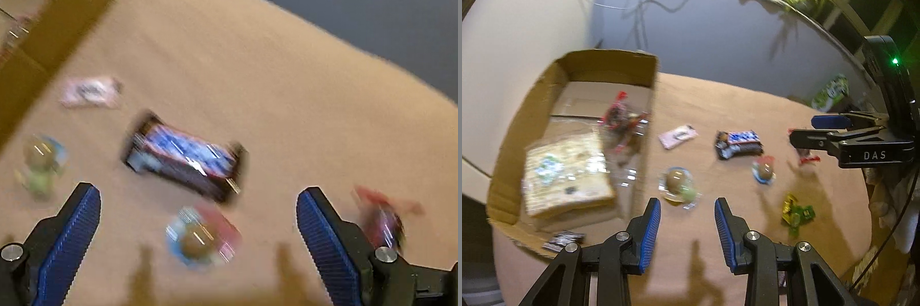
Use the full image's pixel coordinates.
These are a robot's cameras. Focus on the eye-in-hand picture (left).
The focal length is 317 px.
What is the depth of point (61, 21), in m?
0.22
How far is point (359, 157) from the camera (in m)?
0.21
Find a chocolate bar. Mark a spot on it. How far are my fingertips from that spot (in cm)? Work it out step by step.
Where the fingertips would meet: at (198, 194), depth ≈ 12.9 cm
Chocolate bar: at (184, 161), depth ≈ 19.8 cm
Forward = object depth - fingertip depth = 19.8 - 12.9 = 6.9 cm
Right of the fingertips ≈ -0.8 cm
Down from the fingertips ≈ -0.2 cm
Total distance = √(forward² + right² + down²) = √(6.9² + (-0.8)² + (-0.2)²) = 6.9 cm
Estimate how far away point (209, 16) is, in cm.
25.3
